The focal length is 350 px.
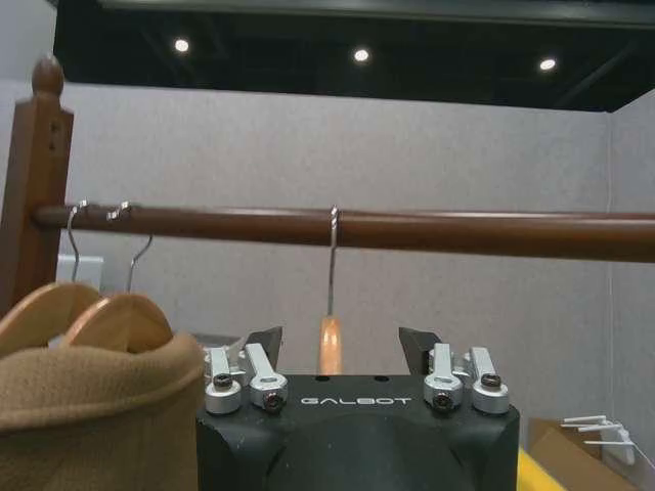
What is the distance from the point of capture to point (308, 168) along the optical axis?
82.5 centimetres

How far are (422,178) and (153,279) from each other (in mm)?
659

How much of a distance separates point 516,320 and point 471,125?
0.455m

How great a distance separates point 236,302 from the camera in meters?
0.801

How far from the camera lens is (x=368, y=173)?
0.821 meters

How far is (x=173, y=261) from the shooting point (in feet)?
2.656

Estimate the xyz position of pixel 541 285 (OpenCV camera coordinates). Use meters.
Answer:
(0.481, 0.122, 0.786)

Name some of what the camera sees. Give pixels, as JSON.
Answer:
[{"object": "rail", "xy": [374, 230]}]

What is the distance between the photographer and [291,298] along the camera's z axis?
791 millimetres

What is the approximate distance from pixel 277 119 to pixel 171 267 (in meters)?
0.423

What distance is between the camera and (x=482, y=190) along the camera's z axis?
2.658 ft

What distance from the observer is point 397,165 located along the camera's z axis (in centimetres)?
82.1

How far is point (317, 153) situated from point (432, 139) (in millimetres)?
267

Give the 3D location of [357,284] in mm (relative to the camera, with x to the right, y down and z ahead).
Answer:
(70, 118, 787)

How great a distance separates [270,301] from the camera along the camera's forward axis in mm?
794
